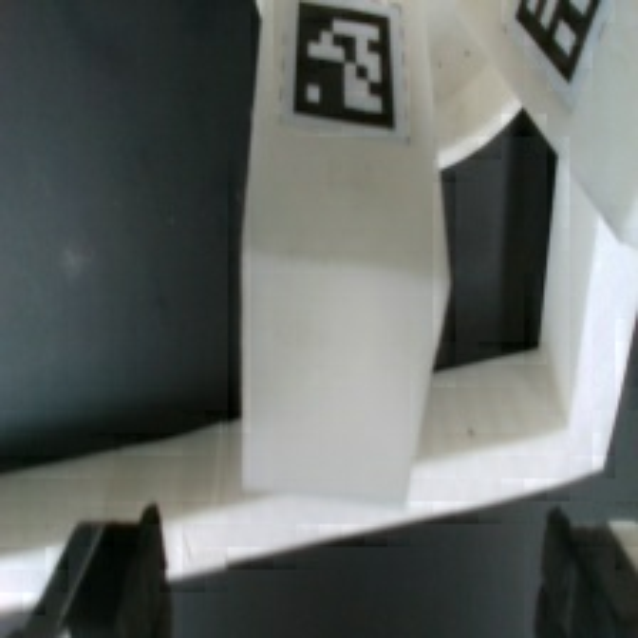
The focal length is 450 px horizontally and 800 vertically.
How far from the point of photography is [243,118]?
6.70 inches

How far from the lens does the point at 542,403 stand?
0.651ft

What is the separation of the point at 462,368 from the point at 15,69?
0.196 metres

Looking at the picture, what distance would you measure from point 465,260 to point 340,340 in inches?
5.02

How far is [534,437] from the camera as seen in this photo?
19.1 centimetres

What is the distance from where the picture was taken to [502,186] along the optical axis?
18.4 cm

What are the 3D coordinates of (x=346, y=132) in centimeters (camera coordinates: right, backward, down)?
(0.4, -8.9, -2.0)

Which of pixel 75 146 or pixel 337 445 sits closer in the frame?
pixel 337 445

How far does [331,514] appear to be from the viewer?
203 mm

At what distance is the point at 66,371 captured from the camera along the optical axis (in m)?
0.208

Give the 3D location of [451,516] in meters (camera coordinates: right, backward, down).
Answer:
(0.072, -0.254, 0.064)

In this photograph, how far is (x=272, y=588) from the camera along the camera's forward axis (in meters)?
0.270

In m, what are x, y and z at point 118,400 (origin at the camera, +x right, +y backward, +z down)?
(-0.098, -0.215, 0.023)

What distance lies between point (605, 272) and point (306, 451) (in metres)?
0.128

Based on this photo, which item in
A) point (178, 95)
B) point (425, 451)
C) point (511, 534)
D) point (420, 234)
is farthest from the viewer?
point (511, 534)

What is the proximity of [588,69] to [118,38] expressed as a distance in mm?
145

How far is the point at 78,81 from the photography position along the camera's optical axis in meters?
0.163

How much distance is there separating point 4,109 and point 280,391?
0.144 metres

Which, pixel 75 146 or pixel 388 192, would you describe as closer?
pixel 388 192

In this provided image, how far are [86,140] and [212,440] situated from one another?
93mm

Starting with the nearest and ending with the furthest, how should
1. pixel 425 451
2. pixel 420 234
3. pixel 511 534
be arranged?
pixel 420 234 → pixel 425 451 → pixel 511 534

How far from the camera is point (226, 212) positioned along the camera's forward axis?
18.3 centimetres
